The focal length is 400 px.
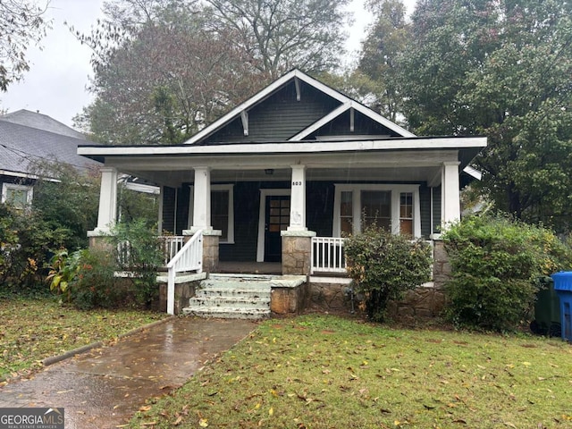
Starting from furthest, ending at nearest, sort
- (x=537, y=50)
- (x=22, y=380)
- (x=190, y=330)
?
(x=537, y=50) > (x=190, y=330) > (x=22, y=380)

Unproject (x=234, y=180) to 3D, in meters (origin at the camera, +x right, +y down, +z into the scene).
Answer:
(-1.47, -0.96, 11.55)

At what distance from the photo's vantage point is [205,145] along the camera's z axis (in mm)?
8531

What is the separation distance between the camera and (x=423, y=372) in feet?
14.4

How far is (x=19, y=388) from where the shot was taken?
12.8 feet

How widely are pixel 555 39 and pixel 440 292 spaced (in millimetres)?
11643

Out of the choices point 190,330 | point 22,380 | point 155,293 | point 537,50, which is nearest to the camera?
point 22,380

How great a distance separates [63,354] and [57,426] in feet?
6.41

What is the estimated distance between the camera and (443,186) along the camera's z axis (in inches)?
310

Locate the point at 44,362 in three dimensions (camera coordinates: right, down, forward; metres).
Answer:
(-2.76, 1.69, 4.60)

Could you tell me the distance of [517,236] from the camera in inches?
257

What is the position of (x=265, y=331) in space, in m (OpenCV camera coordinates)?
(-0.31, 1.80, 6.23)

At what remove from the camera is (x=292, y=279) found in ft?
24.6

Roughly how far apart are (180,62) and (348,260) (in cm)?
1551

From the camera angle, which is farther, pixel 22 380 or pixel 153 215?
pixel 153 215

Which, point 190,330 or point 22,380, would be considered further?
point 190,330

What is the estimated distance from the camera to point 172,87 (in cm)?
1950

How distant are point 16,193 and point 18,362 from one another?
320 inches

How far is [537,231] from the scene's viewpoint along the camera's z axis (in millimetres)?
7383

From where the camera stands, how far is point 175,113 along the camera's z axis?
19.3m

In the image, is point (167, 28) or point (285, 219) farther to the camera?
point (167, 28)

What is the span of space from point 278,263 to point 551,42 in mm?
12097

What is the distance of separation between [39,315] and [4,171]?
8.42 meters
